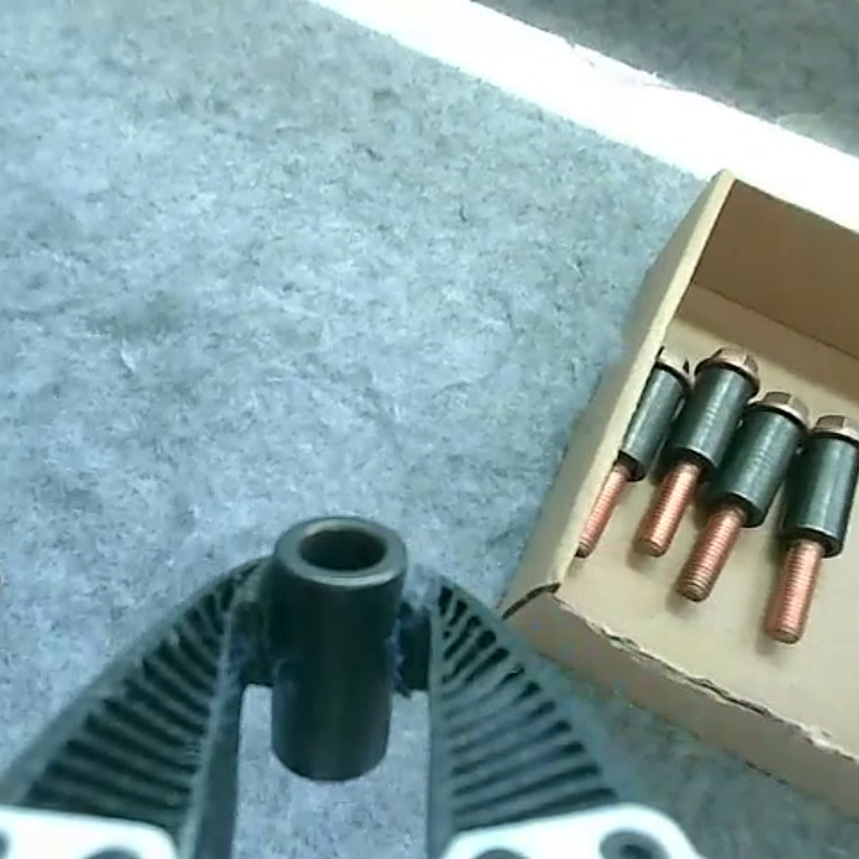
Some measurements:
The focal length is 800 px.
(1) Let me know the length of the black sleeve located at (328, 689).
A. 401 mm
B. 40 mm
C. 86 mm
D. 186 mm
Solution: B
(2) What's the actual width across the black sleeve located at (328, 689)? I need it in mm.
Solution: 18 mm
(3) From this vantage point, how far off is the black sleeve located at (328, 689)?
A. 117 mm
B. 78 mm
C. 176 mm
Solution: A
